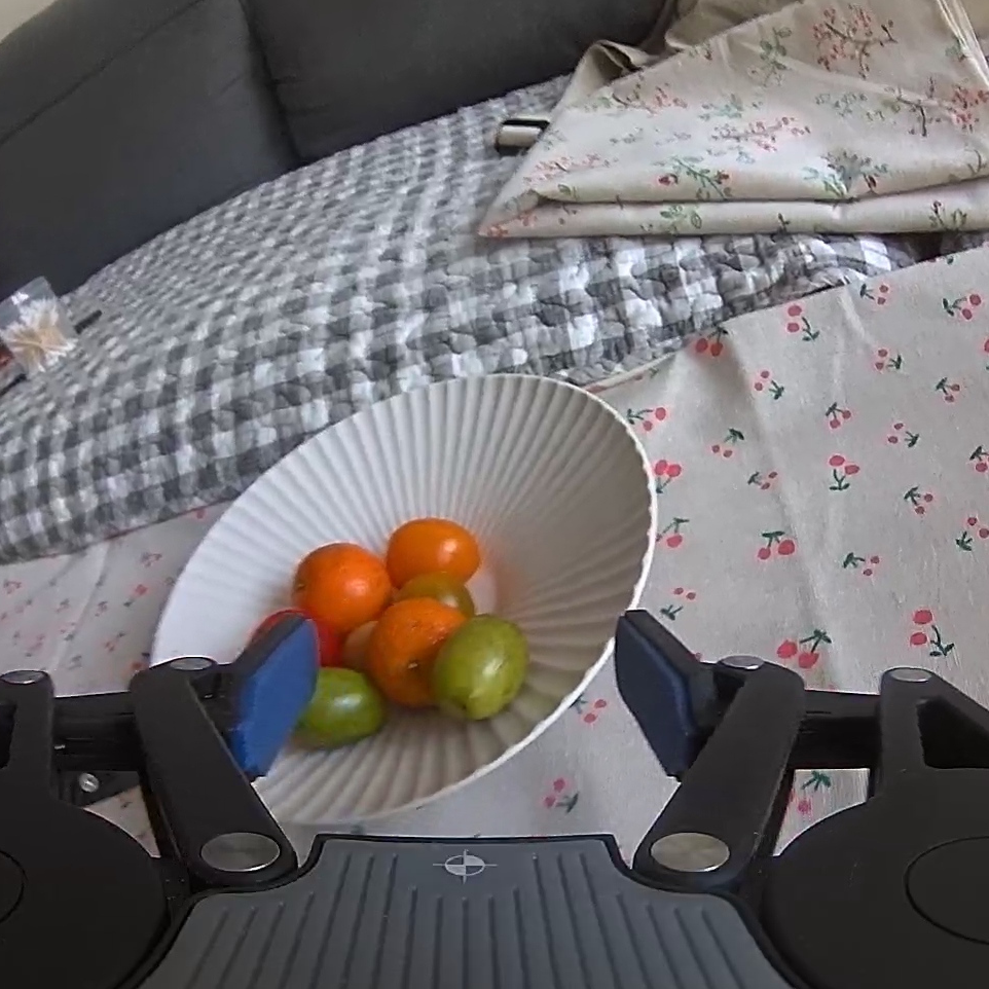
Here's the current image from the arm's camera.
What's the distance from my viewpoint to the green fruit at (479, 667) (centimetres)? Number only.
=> 22.0
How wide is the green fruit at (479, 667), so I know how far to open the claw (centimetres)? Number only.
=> 2.7
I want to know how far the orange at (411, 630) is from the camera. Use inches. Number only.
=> 9.7
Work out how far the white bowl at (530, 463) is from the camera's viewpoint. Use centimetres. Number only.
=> 31.6
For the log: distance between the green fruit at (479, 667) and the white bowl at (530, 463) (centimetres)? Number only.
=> 11.5
